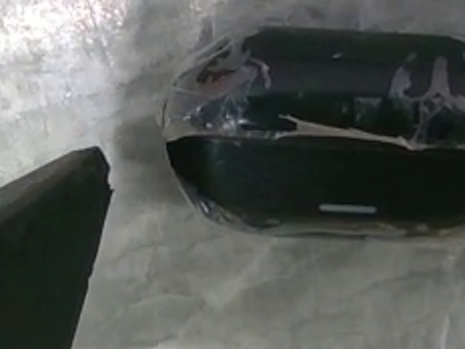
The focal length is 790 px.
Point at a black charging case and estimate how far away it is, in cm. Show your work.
Position in the image: (351, 123)
Edges: (348, 232), (352, 30)
Apparent size = √((352 − 348)² + (232 − 30)²) = 202 px
True size ≈ 3.6 cm
Distance from the camera = focal length × true size ÷ apparent size = 790 × 3.6 ÷ 202 = 14.1 cm
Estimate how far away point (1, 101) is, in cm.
15.6
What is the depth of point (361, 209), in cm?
13.6
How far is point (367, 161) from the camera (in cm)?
13.1
